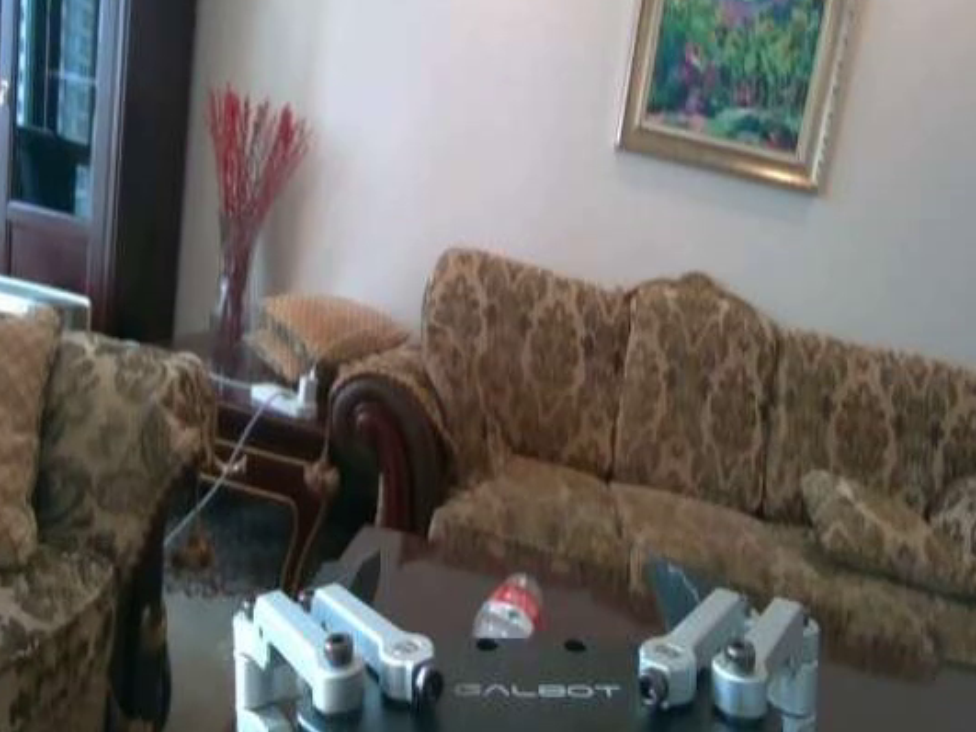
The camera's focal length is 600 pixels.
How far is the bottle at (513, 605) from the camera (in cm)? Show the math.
Actual size ≈ 9.2 cm
Edge pixels: (482, 605), (541, 605)
Size in the image = 541 − 482 = 59 px
Depth = focal length × actual size / size in the image = 600 × 9.2 / 59 = 93.6 cm
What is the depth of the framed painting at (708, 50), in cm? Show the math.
Actual size ≈ 78.7 cm
Edge pixels: (636, 37), (842, 76)
Size in the image = √((842 − 636)² + (76 − 37)²) = 210 px
Depth = focal length × actual size / size in the image = 600 × 78.7 / 210 = 224.9 cm
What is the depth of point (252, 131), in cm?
241.6
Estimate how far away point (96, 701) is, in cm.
103.4
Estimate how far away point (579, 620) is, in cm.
100.6
